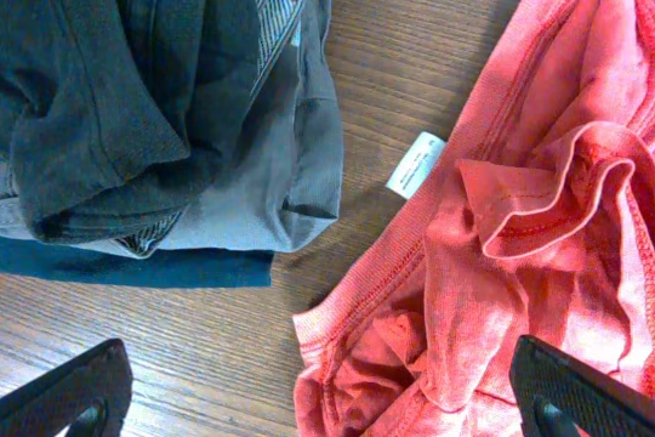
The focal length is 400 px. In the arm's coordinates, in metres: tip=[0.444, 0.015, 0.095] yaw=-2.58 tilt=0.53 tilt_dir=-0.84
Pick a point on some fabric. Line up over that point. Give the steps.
Fabric: at (545, 242)
Spot straight below the gripper: (339, 304)
Gap right in the picture ≈ 0.079 m
Gap up in the picture ≈ 0.030 m
Picture right, in the arm's axes = (cos(yaw), sin(yaw)) = (cos(-2.58), sin(-2.58)) = (-0.846, -0.533)
Picture up, in the arm's axes = (-sin(yaw), cos(yaw)) = (0.533, -0.846)
Move = gap right × picture right + gap up × picture up = 0.079 × (-0.846, -0.533) + 0.030 × (0.533, -0.846) = (-0.051, -0.067) m
New position = tip + move = (0.444, 0.015) + (-0.051, -0.067) = (0.393, -0.052) m
Distance to move = √((-0.051)² + (-0.067)²) = 0.084 m
Lined up before moving (within 0.02 m)? 0.084 ≥ 0.02, so no
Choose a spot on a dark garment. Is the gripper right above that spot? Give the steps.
Dark garment: at (203, 267)
Spot straight below the gripper: (339, 304)
Gap right in the picture ≈ -0.061 m
Gap up in the picture ≈ 0.016 m
Picture right, in the arm's axes = (cos(yaw), sin(yaw)) = (cos(-2.58), sin(-2.58)) = (-0.846, -0.533)
Picture up, in the arm's axes = (-sin(yaw), cos(yaw)) = (0.533, -0.846)
Move = gap right × picture right + gap up × picture up = -0.061 × (-0.846, -0.533) + 0.016 × (0.533, -0.846) = (0.060, 0.019) m
New position = tip + move = (0.444, 0.015) + (0.060, 0.019) = (0.504, 0.034) m
Distance to move = √(0.060² + 0.019²) = 0.063 m
Lined up (within 0.02 m)? 0.063 ≥ 0.02, so no
